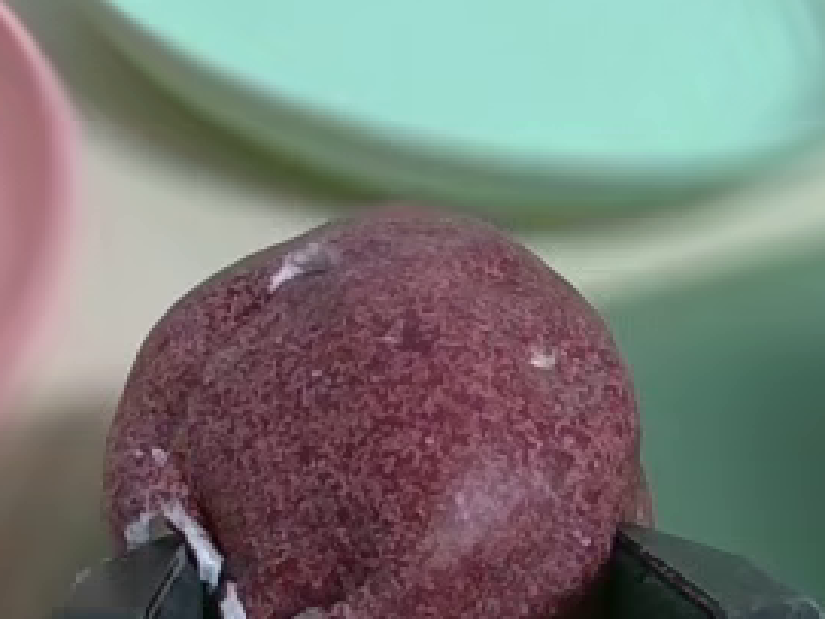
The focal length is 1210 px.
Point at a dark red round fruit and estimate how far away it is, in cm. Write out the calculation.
Position in the image: (377, 417)
Edge pixels: (222, 601), (638, 448)
Span in pixels = √((638 - 222)² + (601 - 448)²) = 443 px
True span ≈ 4.0 cm
Distance = focal length · true span / span in pixels = 1210 · 4.0 / 443 = 10.9 cm
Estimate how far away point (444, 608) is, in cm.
9.8
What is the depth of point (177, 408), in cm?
11.4
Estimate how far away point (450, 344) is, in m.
0.106
